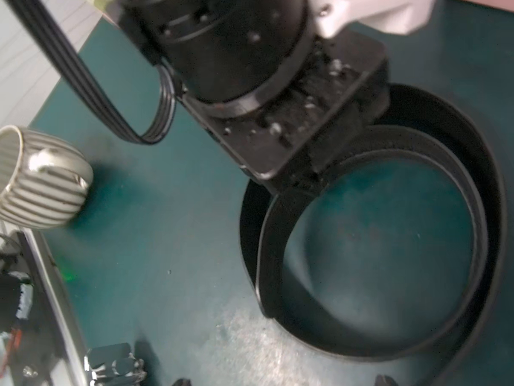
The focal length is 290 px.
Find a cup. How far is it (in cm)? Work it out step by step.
Location: (34, 173)
Edge pixels: (15, 223), (49, 135)
Size in pixels = √((49 - 15)² + (223 - 135)²) = 94 px
True size ≈ 9.7 cm
Distance = focal length · true size / size in pixels = 290 · 9.7 / 94 = 29.9 cm
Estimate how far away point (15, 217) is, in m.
0.308
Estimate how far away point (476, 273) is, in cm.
15.4
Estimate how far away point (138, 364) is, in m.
0.258
